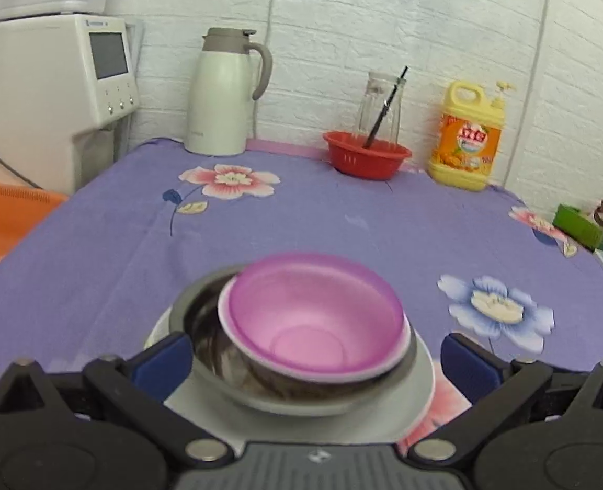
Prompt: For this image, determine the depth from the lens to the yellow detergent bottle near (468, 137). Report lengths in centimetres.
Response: 75

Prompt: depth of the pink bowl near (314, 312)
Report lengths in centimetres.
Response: 25

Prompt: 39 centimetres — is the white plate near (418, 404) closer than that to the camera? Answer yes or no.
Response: yes

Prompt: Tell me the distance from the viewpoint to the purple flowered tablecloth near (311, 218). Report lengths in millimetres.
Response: 518

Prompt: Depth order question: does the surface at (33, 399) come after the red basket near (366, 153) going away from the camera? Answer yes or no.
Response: no

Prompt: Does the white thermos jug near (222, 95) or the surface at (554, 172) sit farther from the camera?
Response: surface at (554, 172)

